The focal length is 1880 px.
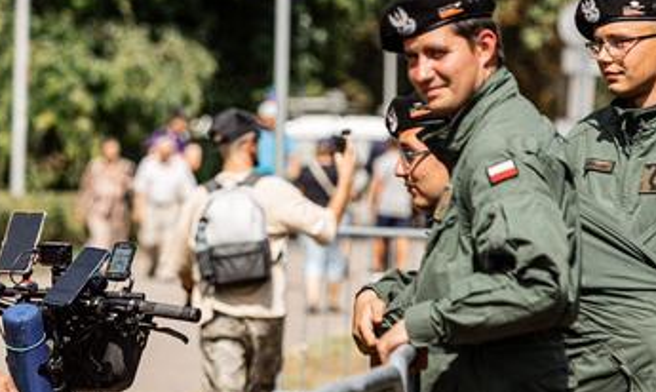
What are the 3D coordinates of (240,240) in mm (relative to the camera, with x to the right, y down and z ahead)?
(-399, 204, 8577)

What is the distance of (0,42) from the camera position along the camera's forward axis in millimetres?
29035

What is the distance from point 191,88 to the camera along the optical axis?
98.3ft

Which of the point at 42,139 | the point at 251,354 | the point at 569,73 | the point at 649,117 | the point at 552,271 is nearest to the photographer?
the point at 552,271

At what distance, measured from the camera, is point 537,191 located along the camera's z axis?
396 cm

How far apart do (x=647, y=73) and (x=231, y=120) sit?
392 cm

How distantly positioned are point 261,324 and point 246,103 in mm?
24911

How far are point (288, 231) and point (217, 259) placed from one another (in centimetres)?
58

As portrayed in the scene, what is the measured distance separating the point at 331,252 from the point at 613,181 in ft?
33.1

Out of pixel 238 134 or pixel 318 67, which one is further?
pixel 318 67

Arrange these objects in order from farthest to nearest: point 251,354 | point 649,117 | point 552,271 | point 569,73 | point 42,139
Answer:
1. point 42,139
2. point 569,73
3. point 251,354
4. point 649,117
5. point 552,271

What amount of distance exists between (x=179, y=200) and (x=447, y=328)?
58.7ft

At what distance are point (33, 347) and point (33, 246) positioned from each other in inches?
13.5

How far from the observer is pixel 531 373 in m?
4.12

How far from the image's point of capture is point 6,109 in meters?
29.0

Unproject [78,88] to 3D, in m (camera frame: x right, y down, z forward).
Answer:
(-3.88, -1.67, 29.21)

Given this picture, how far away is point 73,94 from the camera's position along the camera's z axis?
95.7ft

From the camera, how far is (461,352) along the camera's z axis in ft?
13.8

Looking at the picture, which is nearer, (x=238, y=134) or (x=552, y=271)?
(x=552, y=271)

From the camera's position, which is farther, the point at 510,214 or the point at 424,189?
the point at 424,189

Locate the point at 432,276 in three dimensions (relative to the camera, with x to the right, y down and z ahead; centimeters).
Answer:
(23, 18, 418)

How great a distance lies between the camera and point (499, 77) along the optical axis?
423cm

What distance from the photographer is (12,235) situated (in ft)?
16.6
